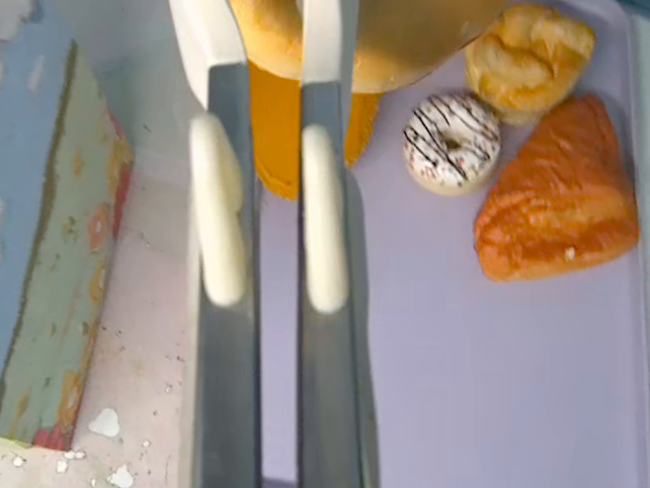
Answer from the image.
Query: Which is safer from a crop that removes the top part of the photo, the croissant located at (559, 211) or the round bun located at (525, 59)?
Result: The croissant
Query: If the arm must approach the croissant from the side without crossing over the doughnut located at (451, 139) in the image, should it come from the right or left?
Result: Right
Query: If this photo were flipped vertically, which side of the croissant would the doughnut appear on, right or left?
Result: Left
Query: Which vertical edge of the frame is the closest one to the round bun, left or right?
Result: Right
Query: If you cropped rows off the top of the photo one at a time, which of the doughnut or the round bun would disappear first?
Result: The round bun
